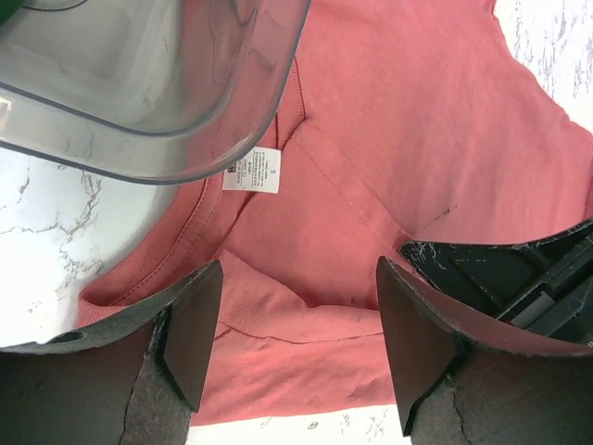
> Is it the spot at pixel (381,215) or the cloth located at (306,324) that's farther from the camera?
a: the cloth located at (306,324) b: the spot at pixel (381,215)
b
> Please compare the spot at pixel (512,44) and the spot at pixel (136,62) and say which is nearer to the camera.
a: the spot at pixel (512,44) b: the spot at pixel (136,62)
b
> Camera-wise, the spot at pixel (460,70) or the spot at pixel (202,242), which is closer?
a: the spot at pixel (460,70) b: the spot at pixel (202,242)
b
> depth from camera for the spot at pixel (179,69)
a: 18.7 cm b: 9.7 cm c: 5.0 cm d: 36.3 cm
a
